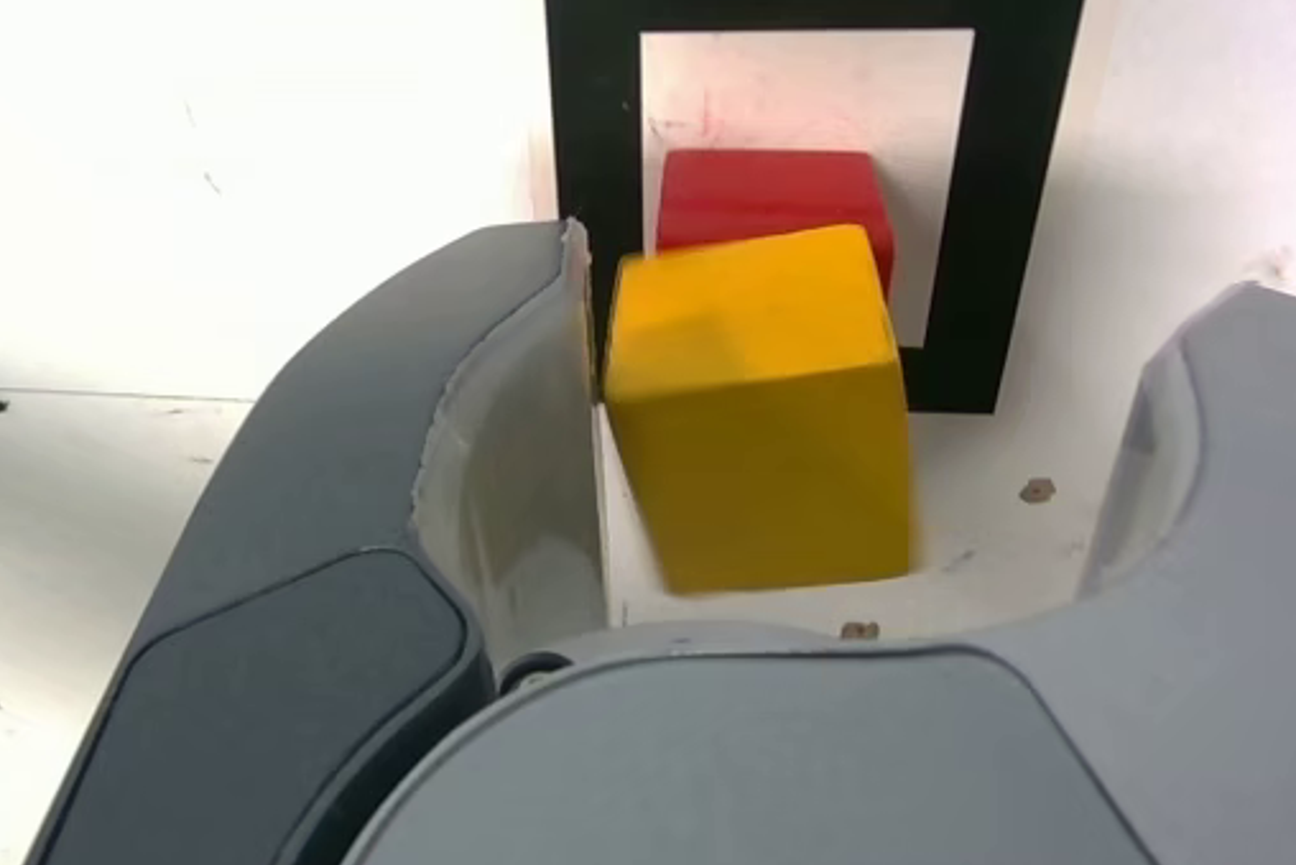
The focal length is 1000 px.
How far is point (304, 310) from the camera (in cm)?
23.4
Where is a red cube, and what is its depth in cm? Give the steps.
Location: (720, 195)
Edges: (661, 184), (889, 225)
Size in pixels = √((889 − 661)² + (225 − 184)²) = 232 px
Physical size ≈ 4.3 cm
Distance from the camera = focal length × physical size / size in pixels = 1000 × 4.3 / 232 = 18.5 cm
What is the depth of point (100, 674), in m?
0.324
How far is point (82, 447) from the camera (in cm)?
26.8
